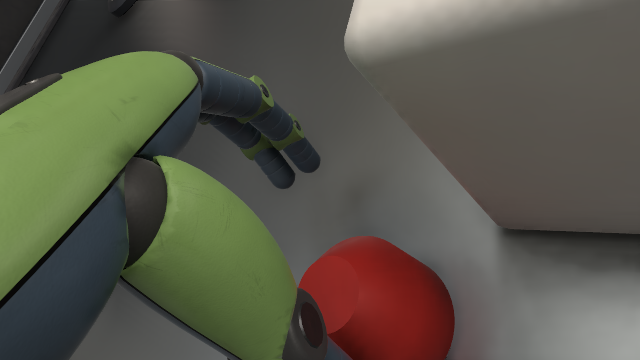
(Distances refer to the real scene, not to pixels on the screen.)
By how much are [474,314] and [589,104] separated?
0.375ft

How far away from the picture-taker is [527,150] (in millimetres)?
112

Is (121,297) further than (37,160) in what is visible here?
Yes

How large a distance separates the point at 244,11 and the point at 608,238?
0.404 meters

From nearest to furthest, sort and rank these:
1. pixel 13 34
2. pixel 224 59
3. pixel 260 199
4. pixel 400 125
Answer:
pixel 400 125, pixel 260 199, pixel 224 59, pixel 13 34

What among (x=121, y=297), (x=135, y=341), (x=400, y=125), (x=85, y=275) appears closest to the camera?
(x=85, y=275)

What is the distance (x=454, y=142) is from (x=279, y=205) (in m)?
0.178

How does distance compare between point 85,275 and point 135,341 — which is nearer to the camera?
point 85,275

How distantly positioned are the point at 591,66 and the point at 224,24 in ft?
1.461

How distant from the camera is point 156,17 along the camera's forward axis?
0.633m

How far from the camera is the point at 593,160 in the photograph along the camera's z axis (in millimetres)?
109

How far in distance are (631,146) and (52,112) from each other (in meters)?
0.125

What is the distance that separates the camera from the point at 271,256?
9.4cm

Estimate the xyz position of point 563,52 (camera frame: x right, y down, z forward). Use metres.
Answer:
(0.046, -0.024, 0.077)

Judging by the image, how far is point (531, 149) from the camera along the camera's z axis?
0.111m

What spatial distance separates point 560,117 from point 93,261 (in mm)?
100

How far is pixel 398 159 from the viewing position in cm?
23.5

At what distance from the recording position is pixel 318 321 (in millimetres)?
114

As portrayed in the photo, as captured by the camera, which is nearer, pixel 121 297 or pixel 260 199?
pixel 260 199

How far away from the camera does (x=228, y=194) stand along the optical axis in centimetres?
9.0

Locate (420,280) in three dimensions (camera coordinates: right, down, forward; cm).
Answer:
(4.0, 4.0, 16.3)

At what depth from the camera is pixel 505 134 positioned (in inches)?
4.23

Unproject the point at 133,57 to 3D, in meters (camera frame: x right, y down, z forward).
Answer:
(-0.046, -0.030, 0.102)
